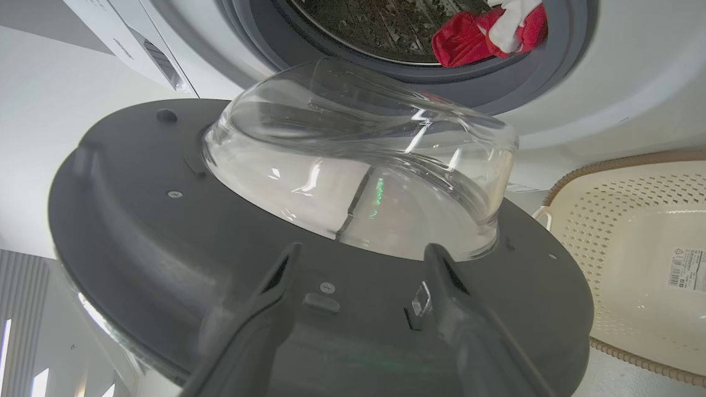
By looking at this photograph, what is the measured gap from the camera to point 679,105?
0.240m

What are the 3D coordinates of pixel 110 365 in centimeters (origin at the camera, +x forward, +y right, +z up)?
(283.1, -237.3, -163.9)

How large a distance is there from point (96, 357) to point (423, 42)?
3698 mm

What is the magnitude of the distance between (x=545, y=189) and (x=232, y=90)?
63.1cm

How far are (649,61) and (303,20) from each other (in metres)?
0.352

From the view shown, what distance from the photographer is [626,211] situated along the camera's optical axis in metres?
0.452

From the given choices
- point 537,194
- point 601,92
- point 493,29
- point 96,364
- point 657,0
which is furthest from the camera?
point 96,364

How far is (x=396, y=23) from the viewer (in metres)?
0.477

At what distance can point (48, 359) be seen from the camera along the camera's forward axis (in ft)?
7.001

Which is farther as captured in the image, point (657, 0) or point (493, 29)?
point (493, 29)

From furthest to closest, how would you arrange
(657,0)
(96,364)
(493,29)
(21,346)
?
(96,364)
(21,346)
(493,29)
(657,0)

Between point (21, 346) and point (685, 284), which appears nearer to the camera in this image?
point (685, 284)

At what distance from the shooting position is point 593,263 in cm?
45.9

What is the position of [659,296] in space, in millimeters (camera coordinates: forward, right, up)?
(401, 434, -139)

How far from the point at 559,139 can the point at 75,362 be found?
3.595 m

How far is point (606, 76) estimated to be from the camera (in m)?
0.256

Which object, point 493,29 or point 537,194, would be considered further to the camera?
point 537,194

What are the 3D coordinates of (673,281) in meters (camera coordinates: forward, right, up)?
(0.389, 0.442, -0.114)

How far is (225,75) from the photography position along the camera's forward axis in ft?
1.275

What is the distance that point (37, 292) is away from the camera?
201.3cm

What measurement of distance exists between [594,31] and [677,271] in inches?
15.39

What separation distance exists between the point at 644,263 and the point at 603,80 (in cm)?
34.1

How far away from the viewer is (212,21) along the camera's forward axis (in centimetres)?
30.7
